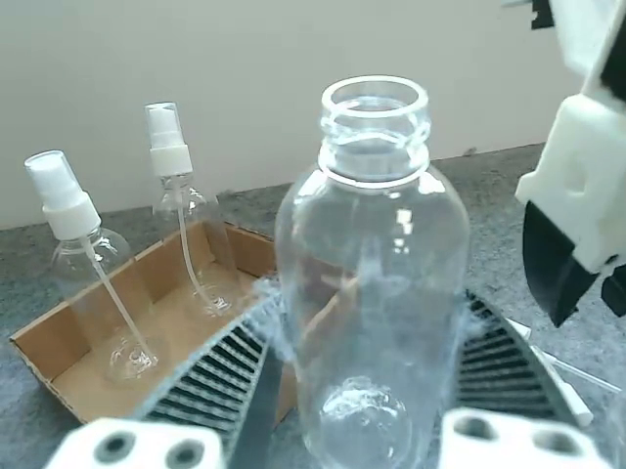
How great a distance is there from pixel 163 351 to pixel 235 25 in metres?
0.28

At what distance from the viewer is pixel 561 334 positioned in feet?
0.87

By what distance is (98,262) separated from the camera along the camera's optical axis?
0.23 m

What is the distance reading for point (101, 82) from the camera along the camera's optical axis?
15.54 inches

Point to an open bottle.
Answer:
[372,275]

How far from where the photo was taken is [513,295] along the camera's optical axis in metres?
0.30

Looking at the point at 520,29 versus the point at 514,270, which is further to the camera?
the point at 520,29

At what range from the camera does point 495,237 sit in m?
0.36

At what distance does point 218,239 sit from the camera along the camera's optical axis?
286 millimetres

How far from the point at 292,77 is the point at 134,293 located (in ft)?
0.83

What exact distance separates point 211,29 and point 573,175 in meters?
0.34

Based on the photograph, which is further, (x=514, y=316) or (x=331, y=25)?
(x=331, y=25)

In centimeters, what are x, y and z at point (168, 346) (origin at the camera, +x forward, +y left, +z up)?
(29.2, 9.5, -7.5)

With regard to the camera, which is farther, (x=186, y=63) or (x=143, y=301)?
(x=186, y=63)

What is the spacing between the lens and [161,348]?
0.950ft

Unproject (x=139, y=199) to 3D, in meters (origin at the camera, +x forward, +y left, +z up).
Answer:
(0.451, 0.177, 0.034)

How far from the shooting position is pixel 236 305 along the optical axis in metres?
0.32

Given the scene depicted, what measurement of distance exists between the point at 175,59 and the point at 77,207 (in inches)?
8.85
